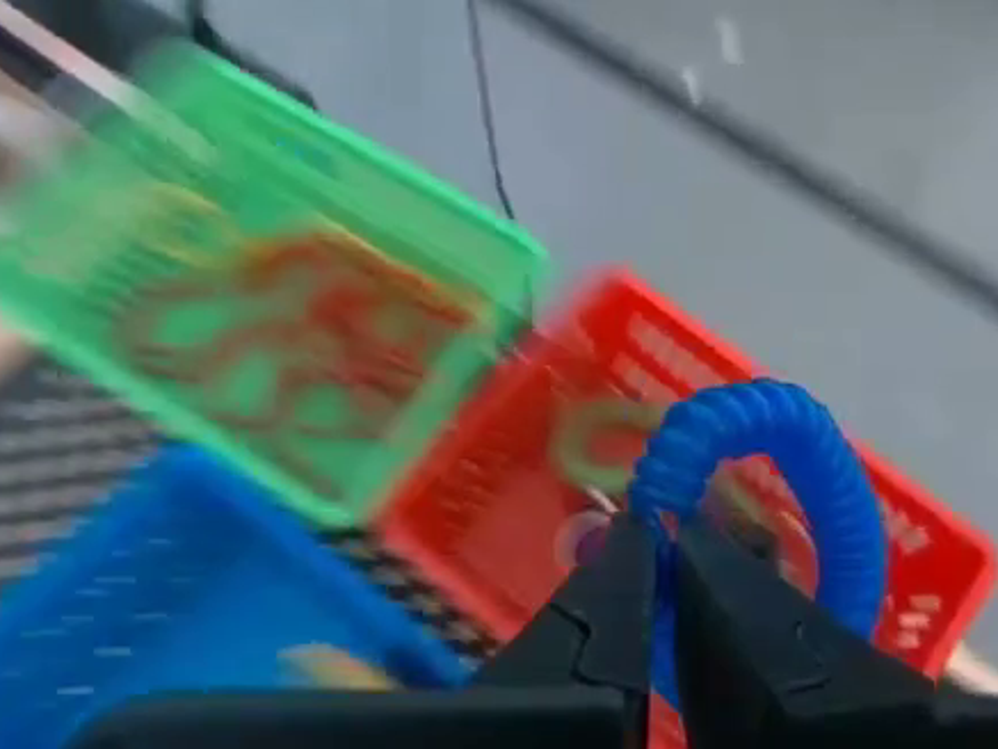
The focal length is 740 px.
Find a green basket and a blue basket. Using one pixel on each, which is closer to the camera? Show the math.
Green basket: pixel (206, 172), depth ≈ 27.9 cm
Blue basket: pixel (190, 583), depth ≈ 24.0 cm
Depths: 24.0 < 27.9
Closer: blue basket
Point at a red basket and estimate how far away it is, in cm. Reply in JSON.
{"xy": [485, 512], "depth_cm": 26.6}
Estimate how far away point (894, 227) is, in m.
1.547
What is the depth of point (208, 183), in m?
0.282
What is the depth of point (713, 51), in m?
1.681
